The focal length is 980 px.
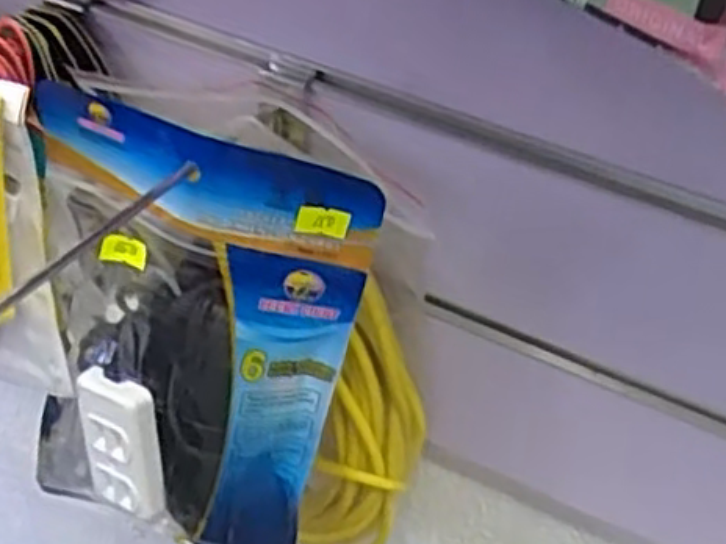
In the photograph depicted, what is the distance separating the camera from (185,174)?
15.41 inches

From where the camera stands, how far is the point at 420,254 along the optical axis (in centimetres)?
41.1

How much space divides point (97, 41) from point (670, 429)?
32.3 centimetres

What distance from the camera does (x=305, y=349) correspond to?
1.404ft

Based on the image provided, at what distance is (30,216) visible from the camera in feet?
1.428

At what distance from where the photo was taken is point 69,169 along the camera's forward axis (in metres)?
0.429

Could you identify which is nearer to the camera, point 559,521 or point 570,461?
point 570,461

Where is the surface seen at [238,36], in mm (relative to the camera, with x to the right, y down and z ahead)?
(-54, -102, 428)

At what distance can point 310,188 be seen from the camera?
384mm

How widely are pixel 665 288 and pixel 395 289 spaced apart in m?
0.129

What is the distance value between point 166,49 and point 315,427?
0.189 meters

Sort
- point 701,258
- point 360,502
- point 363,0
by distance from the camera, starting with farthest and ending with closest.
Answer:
point 360,502 > point 701,258 > point 363,0

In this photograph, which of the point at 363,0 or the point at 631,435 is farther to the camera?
the point at 631,435

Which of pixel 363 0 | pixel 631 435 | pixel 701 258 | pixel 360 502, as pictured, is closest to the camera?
pixel 363 0

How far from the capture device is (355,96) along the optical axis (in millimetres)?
424

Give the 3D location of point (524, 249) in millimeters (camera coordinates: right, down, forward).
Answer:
(69, -10, 416)

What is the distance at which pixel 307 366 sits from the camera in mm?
433

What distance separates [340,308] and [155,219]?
3.34 inches

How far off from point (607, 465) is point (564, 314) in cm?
8.9

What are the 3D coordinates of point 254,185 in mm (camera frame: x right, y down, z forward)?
(-43, -34, 387)

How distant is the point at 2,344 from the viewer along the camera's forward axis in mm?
485

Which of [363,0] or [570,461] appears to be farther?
[570,461]

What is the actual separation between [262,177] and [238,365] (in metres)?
0.090
